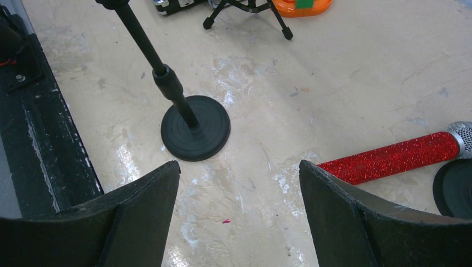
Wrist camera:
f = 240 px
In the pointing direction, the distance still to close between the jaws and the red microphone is 11.9 cm.
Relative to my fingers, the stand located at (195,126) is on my left.
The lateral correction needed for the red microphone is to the right.
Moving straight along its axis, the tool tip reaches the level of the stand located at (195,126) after 18.5 cm.
